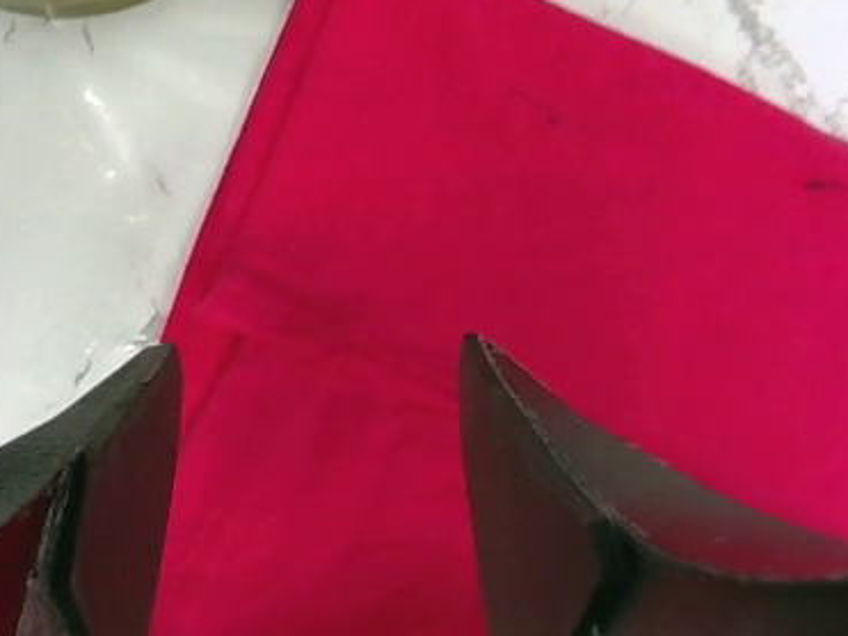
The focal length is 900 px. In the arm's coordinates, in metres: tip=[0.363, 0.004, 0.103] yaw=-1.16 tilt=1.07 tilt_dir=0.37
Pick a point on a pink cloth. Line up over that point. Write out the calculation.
Pink cloth: pixel (766, 303)
Going straight down, the gripper lands at: (296, 390)
Gap right in the image ≈ 0.130 m
Gap up in the image ≈ 0.024 m
Image right, in the arm's axes = (cos(yaw), sin(yaw)) = (cos(-1.16), sin(-1.16)) = (0.399, -0.917)
Image up, in the arm's axes = (-sin(yaw), cos(yaw)) = (0.917, 0.399)
Move = gap right × image right + gap up × image up = 0.130 × (0.399, -0.917) + 0.024 × (0.917, 0.399) = (0.074, -0.110) m
New position = tip + move = (0.363, 0.004) + (0.074, -0.110) = (0.437, -0.106) m
Distance to move = √(0.074² + (-0.110)²) = 0.133 m
Lined up already (within 0.02 m)? 0.133 ≥ 0.02, so no
